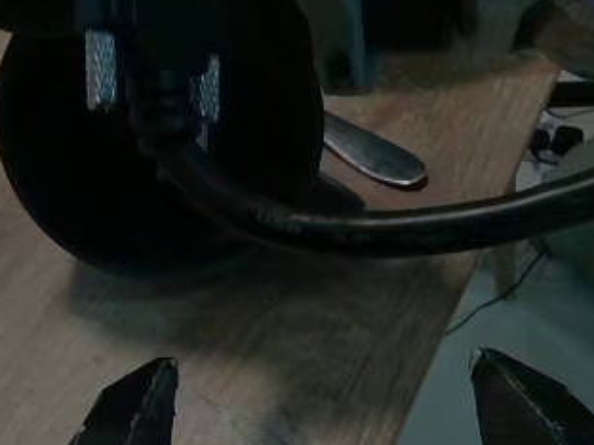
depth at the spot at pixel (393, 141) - 29 cm
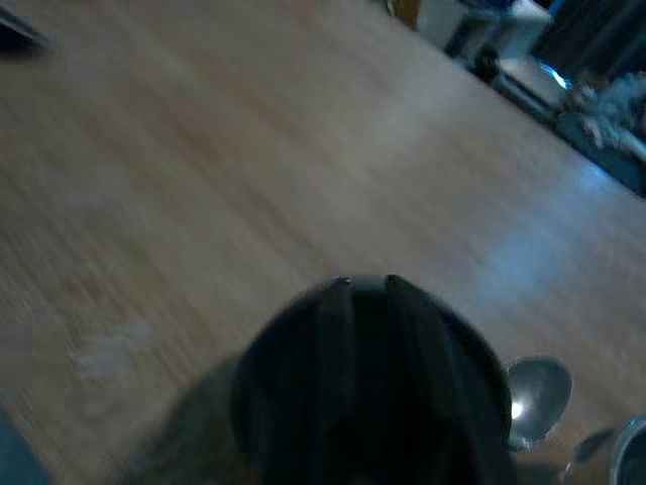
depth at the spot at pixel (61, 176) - 20 cm
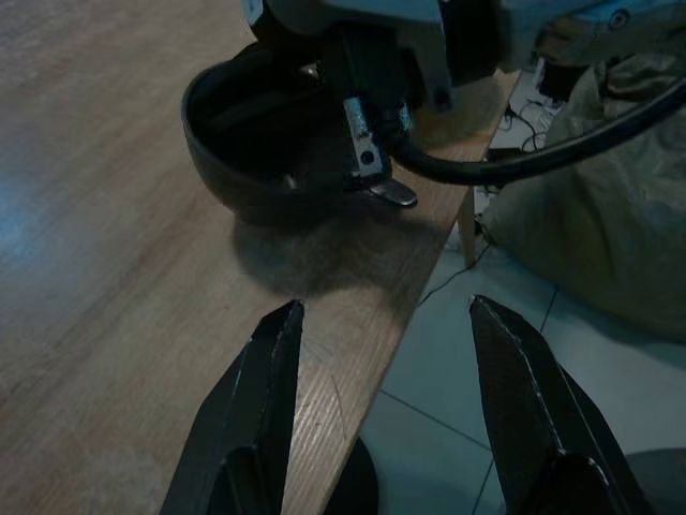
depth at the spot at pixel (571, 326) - 96 cm
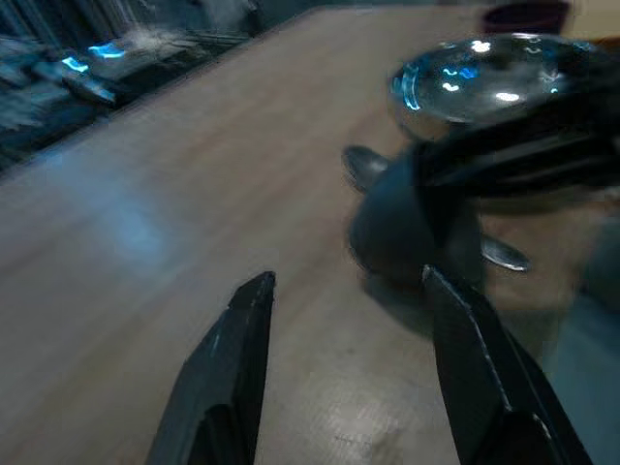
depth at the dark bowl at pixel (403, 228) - 20 cm
